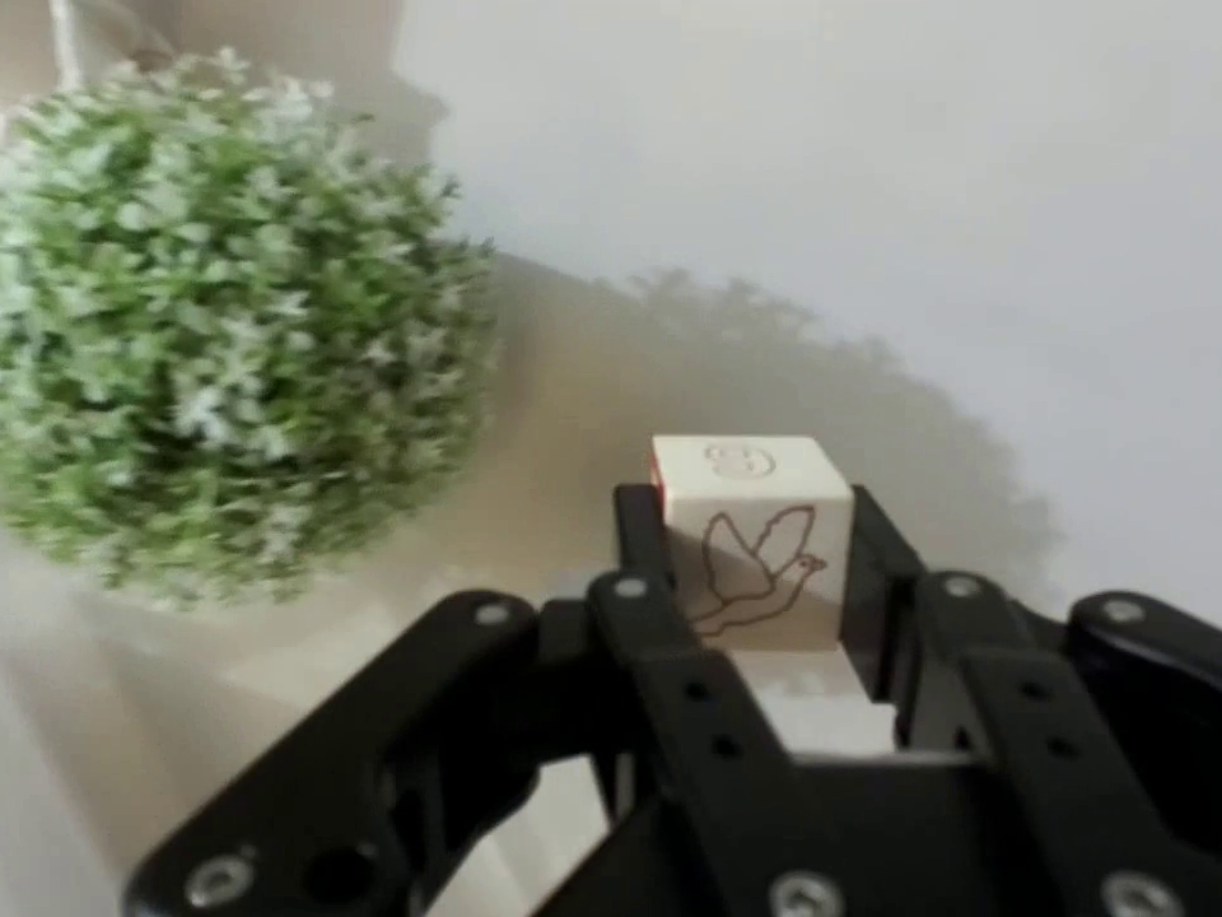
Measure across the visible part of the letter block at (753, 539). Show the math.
Real span ≈ 3.9 cm
Opposite edges: (753, 436), (753, 650)
Apparent span = 650 - 436 = 214 px
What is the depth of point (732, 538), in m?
0.15
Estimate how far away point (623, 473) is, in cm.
30.4
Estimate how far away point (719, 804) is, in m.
0.08
